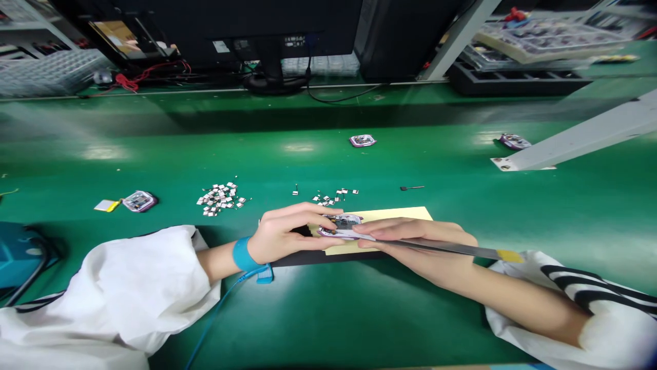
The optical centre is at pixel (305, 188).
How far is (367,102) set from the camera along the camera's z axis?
0.44m

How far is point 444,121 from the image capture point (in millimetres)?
694

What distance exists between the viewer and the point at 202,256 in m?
0.18

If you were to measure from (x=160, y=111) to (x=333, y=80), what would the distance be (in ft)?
2.09

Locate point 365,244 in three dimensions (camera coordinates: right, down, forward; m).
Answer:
(0.055, 0.069, 0.147)

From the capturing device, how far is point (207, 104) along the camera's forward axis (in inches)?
23.33

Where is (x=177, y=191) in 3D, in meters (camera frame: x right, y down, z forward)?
(-0.228, 0.009, 0.284)

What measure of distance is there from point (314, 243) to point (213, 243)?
0.528 ft

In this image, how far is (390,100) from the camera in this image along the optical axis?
1.513ft

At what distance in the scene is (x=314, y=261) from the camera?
209mm

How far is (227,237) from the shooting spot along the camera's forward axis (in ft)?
0.77

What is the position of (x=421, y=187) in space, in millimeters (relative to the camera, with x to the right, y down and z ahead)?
(203, -1, 279)

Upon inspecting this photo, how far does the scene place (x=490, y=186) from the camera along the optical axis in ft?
0.93

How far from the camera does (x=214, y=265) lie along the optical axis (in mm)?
173
